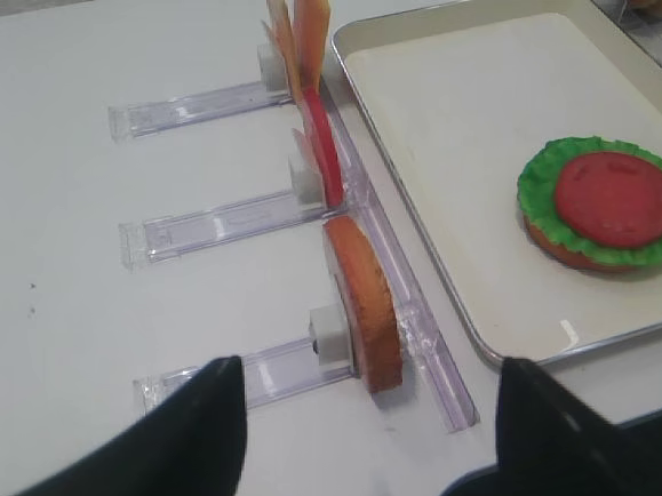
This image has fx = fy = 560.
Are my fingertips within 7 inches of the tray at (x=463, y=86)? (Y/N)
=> N.
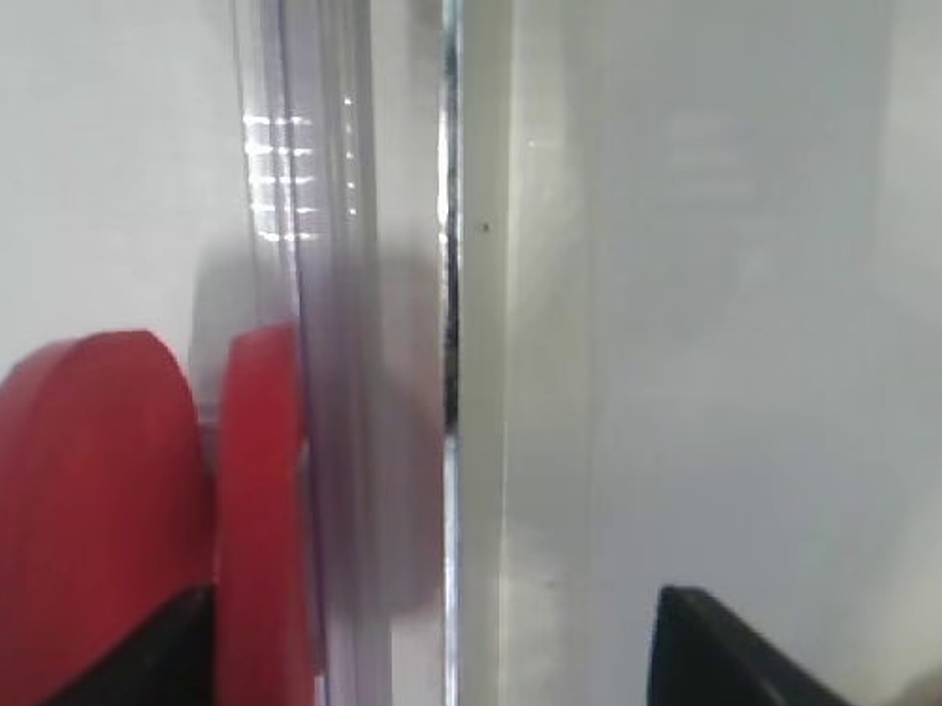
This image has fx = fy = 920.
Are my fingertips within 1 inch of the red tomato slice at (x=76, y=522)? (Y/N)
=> N.
